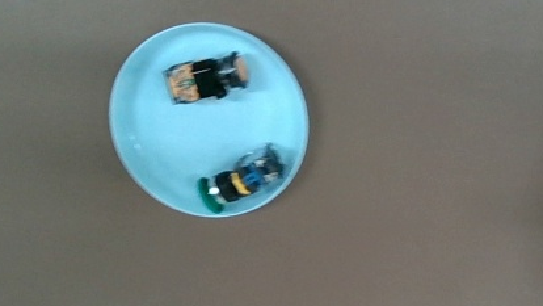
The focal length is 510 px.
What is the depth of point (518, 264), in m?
0.512
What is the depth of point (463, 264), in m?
0.515
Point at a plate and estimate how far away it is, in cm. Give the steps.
Location: (169, 143)
Endpoints: (109, 119), (307, 119)
Size in the image = 307 - 109 = 198 px
Actual size ~ 18.5 cm
Distance from the camera = focal length * actual size / size in the image = 510 * 18.5 / 198 = 47.7 cm
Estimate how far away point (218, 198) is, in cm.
47.7
